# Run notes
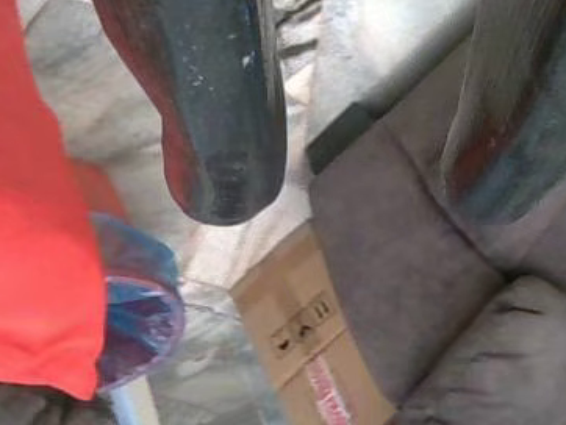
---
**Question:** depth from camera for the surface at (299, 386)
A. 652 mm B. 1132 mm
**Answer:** B. 1132 mm

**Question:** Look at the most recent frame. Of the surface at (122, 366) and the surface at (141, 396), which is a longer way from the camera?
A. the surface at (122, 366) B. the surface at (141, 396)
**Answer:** B. the surface at (141, 396)

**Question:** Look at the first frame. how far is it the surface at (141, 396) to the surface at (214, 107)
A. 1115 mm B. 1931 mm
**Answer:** A. 1115 mm

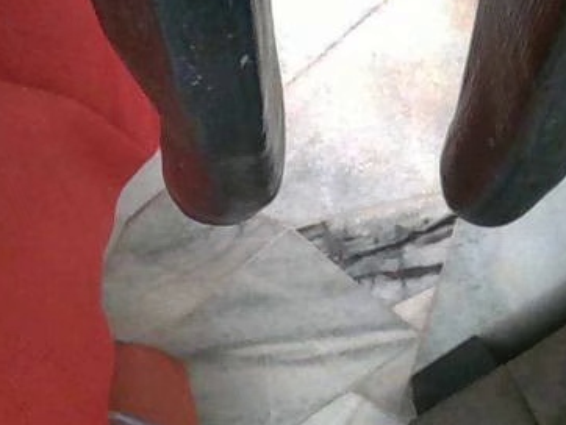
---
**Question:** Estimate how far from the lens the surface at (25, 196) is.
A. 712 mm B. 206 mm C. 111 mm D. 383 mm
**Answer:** D. 383 mm

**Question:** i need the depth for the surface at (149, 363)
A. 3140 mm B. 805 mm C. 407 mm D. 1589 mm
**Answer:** B. 805 mm

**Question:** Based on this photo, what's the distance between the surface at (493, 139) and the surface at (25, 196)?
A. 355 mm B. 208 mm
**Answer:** A. 355 mm

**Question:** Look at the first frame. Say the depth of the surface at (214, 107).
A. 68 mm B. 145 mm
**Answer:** A. 68 mm

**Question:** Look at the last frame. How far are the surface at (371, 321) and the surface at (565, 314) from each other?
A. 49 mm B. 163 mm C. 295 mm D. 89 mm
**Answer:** C. 295 mm

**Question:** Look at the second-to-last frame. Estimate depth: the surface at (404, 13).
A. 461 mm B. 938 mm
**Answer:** B. 938 mm

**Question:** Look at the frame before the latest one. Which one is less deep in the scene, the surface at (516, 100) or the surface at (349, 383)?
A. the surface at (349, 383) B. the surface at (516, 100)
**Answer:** B. the surface at (516, 100)

